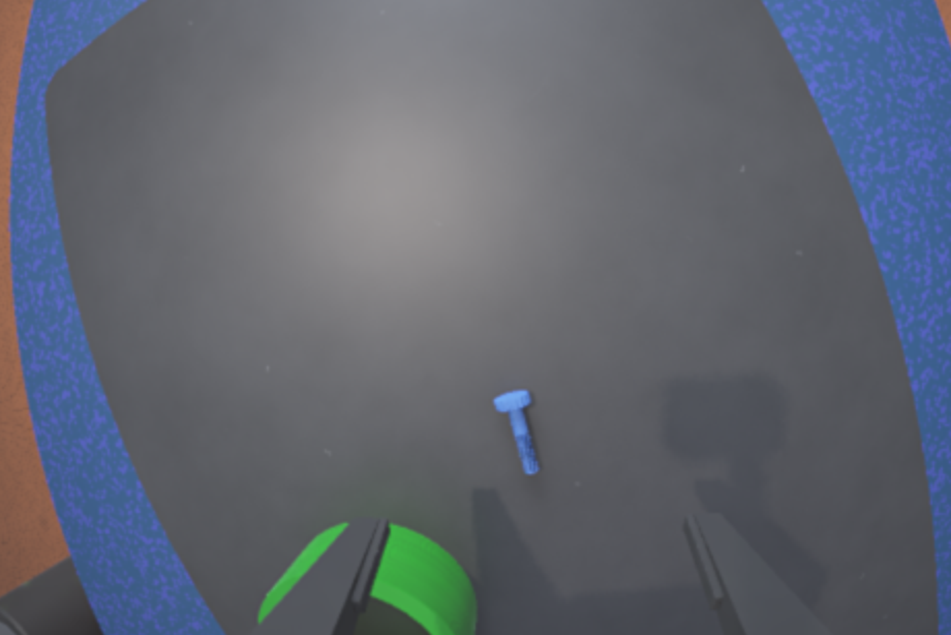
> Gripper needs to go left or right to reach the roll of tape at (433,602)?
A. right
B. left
B
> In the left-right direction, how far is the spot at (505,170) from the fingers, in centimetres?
left by 1.3 centimetres
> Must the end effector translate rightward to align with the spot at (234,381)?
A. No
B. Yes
A
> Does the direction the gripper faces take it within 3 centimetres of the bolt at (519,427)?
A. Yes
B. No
A
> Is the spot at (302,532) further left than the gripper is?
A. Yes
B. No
A
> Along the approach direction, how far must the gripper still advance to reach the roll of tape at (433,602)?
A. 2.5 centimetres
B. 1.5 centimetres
A
